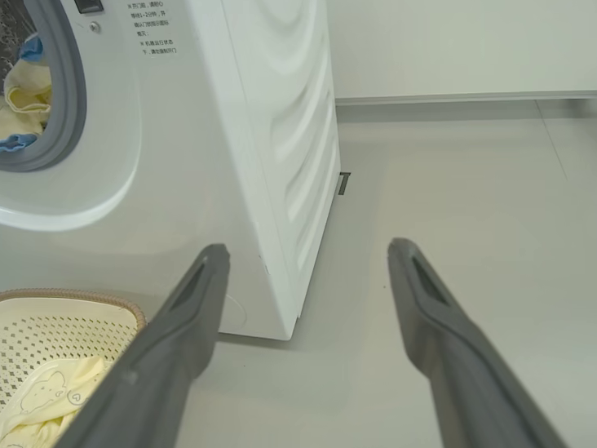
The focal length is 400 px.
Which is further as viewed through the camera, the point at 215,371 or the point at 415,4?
the point at 415,4

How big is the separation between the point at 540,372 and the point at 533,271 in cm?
16.6

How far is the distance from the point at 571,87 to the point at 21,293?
1.069m

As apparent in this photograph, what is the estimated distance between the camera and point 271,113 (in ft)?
1.416

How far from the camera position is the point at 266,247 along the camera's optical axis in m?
0.447

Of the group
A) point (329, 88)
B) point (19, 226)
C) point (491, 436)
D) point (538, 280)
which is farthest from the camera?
point (329, 88)

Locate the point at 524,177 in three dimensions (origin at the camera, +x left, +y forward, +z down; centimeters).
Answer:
(-43.6, 75.8, -8.9)

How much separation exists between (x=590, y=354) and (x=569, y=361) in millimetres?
29

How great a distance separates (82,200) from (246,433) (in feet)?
1.126

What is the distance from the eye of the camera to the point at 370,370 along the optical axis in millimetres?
541

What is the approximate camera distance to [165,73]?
31.1 cm

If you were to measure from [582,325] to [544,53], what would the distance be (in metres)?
0.565

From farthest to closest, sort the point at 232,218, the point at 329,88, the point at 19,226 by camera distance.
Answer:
the point at 329,88 → the point at 19,226 → the point at 232,218

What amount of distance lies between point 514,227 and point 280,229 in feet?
1.416

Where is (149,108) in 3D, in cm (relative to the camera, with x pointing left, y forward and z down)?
(12.5, 33.8, -9.7)

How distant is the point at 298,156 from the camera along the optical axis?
540 mm

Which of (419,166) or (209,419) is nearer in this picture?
(209,419)

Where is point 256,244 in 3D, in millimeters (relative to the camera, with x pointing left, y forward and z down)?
(43, 430, 21)

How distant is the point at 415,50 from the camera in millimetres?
821

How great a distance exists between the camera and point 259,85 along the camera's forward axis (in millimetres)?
395

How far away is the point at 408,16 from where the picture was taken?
781 mm

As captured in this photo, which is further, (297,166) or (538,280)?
(538,280)

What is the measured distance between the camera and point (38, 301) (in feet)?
1.823
